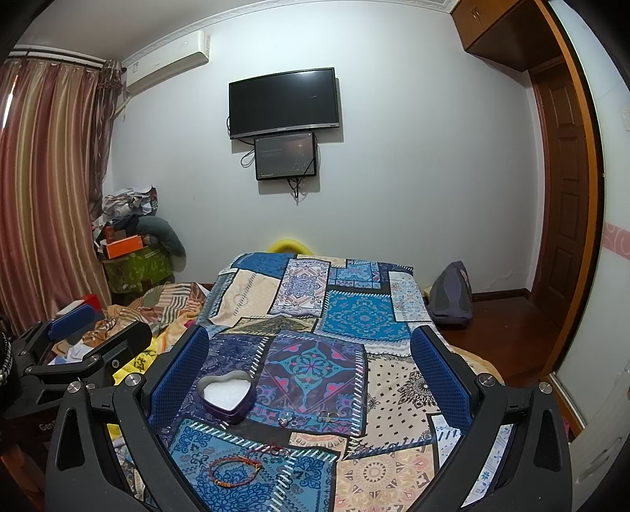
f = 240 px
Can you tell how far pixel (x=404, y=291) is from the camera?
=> 81.8 cm
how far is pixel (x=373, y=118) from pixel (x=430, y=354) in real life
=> 162.4 cm
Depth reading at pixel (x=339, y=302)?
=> 79.3 cm
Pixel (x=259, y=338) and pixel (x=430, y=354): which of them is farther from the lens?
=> Pixel (x=259, y=338)
